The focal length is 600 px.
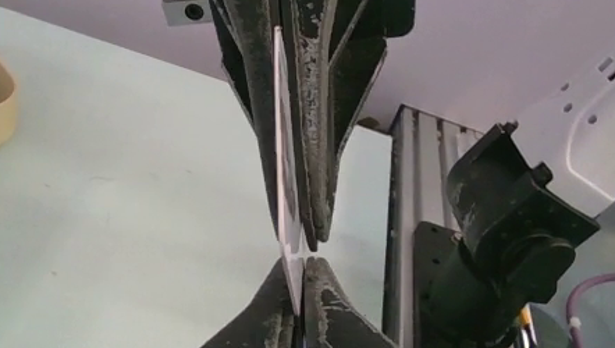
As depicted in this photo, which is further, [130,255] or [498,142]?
[130,255]

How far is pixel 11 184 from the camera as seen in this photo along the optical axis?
43.1 centimetres

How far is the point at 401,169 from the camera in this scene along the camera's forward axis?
1.966 feet

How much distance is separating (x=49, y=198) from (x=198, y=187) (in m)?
0.11

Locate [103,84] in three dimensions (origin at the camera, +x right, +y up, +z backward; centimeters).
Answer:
(-19.1, 8.4, -56.4)

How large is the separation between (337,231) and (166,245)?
5.65 inches

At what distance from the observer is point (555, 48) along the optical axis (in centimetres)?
64.9

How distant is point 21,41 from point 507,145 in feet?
1.53

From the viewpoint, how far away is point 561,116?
1.131 feet

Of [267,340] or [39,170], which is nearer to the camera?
[267,340]

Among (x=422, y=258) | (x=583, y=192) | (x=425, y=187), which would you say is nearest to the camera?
(x=583, y=192)

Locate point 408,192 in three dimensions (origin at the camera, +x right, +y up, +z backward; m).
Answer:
(0.096, -0.018, -0.569)

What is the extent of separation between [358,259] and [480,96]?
0.31 meters

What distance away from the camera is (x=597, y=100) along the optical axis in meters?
0.33

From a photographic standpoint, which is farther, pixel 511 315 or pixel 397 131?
pixel 397 131

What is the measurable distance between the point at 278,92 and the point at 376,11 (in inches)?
2.53

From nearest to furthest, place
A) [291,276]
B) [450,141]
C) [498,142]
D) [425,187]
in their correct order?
[291,276], [498,142], [425,187], [450,141]

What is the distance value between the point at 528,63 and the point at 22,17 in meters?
0.54

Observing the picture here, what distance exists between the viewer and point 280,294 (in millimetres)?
114

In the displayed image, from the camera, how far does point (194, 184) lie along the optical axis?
1.607 feet

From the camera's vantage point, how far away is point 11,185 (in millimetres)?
429

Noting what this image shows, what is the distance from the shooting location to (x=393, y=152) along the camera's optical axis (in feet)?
2.08

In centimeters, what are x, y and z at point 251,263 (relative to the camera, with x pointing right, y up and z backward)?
(-4.2, -6.6, -43.9)
